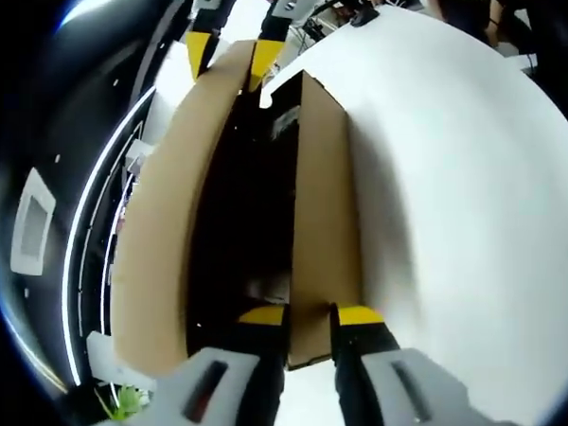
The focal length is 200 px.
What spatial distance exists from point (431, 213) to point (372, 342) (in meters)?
0.12

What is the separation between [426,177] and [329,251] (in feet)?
0.36

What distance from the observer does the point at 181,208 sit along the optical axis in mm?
88

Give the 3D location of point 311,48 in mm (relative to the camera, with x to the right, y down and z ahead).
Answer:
(73, -541, 486)

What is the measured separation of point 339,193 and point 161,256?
0.474 ft

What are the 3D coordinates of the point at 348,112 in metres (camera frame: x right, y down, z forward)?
(0.089, -0.145, 0.249)

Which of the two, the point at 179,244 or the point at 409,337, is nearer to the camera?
the point at 179,244

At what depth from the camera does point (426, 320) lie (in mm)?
105

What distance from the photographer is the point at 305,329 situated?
0.10 meters

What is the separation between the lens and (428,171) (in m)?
0.14

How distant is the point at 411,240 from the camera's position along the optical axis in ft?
0.45

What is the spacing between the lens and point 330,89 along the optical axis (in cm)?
30.5

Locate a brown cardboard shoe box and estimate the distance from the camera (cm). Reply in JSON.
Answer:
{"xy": [320, 206], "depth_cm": 14.4}

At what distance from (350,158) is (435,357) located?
218mm

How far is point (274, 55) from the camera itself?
12.2cm

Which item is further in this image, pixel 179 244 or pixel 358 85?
pixel 358 85

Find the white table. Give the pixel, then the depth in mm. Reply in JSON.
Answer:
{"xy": [462, 197], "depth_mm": 111}

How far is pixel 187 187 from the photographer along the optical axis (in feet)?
0.30

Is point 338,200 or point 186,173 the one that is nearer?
point 186,173
